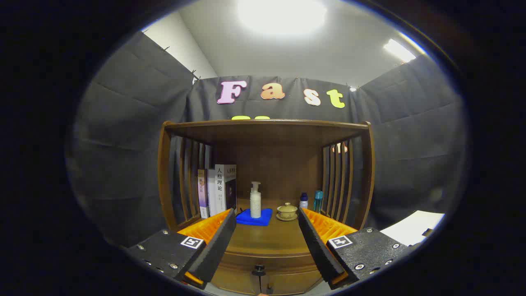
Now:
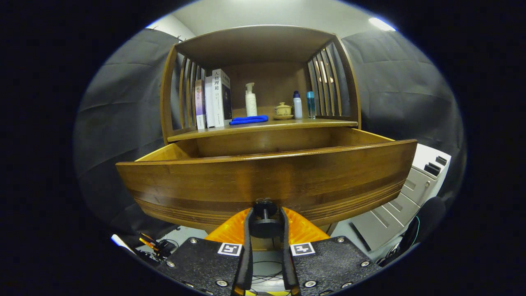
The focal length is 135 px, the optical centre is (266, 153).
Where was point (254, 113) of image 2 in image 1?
[258, 213]
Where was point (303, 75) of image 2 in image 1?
[316, 164]
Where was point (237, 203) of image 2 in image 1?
out of view
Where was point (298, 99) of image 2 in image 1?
[305, 203]
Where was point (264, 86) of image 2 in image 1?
[272, 177]
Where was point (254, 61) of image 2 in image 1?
[265, 145]
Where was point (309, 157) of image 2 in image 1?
out of view
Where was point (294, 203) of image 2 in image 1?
out of view
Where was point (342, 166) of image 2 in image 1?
out of view
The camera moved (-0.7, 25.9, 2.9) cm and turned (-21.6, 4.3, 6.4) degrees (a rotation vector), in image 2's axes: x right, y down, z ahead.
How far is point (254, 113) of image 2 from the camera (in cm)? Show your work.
Same point in image 1: (258, 213)
Lens distortion: too large to triangulate
Estimated depth ≈ 51.3 cm
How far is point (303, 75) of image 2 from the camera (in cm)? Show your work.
Same point in image 1: (316, 164)
Lens distortion: too large to triangulate
Estimated depth ≈ 55.1 cm
